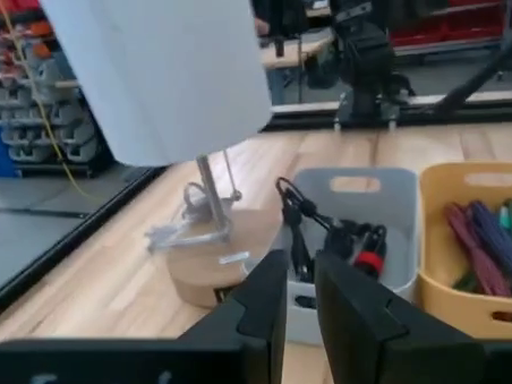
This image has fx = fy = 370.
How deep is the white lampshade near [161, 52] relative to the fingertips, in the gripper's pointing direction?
181 millimeters
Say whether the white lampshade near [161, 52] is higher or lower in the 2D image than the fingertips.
higher
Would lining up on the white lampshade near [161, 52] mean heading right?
no
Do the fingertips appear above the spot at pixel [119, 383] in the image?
yes
